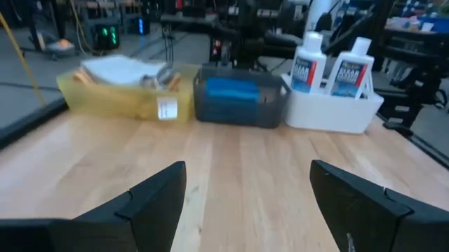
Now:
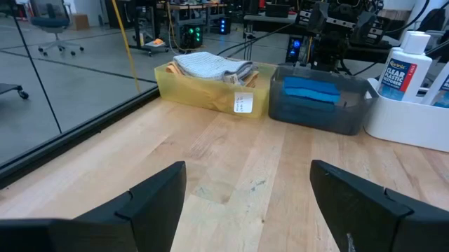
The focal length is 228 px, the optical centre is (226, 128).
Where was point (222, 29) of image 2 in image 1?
[141, 30]
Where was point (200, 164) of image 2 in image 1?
[126, 182]
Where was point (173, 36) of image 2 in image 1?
[83, 37]
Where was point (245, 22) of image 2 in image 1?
[163, 22]
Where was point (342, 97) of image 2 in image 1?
[262, 94]
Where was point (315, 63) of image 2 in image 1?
[235, 62]
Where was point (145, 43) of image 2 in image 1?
[47, 46]
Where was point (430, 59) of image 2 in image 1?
[325, 56]
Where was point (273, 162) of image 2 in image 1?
[205, 166]
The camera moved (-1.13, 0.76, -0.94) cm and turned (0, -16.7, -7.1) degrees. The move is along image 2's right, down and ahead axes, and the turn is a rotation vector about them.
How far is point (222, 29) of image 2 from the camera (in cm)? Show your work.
Same point in image 1: (141, 30)
Lens distortion: small
Without the rotation = (141, 30) rotated by (0, 16.7, 7.1) degrees = (223, 30)
Shift in x = 223 − 222 = 1 px, too small to triangulate
Depth by eye ≈ 561.0 cm
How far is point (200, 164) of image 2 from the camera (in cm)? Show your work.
Same point in image 1: (126, 182)
Lens distortion: small
Without the rotation = (126, 182) rotated by (0, 16.7, 7.1) degrees = (193, 170)
Shift in x = 193 − 200 = -7 px, too small to triangulate
Depth by eye ≈ 33.5 cm
